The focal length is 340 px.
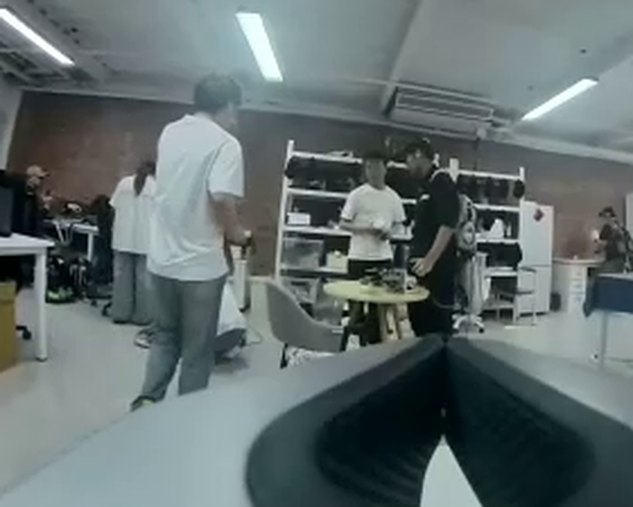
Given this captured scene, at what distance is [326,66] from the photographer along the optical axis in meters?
3.668

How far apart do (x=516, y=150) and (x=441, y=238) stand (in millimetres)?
3175

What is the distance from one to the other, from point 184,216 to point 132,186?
219.0cm

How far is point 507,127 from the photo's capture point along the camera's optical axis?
386.0cm

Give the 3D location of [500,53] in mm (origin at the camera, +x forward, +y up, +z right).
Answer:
(2607, 1956, 1715)

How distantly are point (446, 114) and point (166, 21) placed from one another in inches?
131.43

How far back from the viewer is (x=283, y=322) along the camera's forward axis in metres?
1.607

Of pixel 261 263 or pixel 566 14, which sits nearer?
pixel 566 14

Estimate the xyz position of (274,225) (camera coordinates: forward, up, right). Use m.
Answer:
(4.559, 0.353, -0.538)

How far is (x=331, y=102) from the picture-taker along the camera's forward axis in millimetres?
4427

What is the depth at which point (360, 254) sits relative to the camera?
273.2 centimetres

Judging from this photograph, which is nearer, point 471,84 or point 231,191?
point 231,191

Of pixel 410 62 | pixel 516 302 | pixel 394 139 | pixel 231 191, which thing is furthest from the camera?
pixel 394 139

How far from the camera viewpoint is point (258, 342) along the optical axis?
3.195 m

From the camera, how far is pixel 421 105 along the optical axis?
3738 mm

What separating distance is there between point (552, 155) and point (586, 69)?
1.853 metres

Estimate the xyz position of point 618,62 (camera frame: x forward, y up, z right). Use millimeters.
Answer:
(1934, 1681, 2651)

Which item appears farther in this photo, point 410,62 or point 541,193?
point 541,193

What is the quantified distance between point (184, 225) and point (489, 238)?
363.1cm

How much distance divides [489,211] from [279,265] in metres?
2.628

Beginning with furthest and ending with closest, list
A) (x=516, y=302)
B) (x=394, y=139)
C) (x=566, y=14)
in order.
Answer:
(x=394, y=139), (x=516, y=302), (x=566, y=14)

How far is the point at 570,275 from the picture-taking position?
12.543 feet

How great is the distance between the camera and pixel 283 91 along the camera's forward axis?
4.393 m
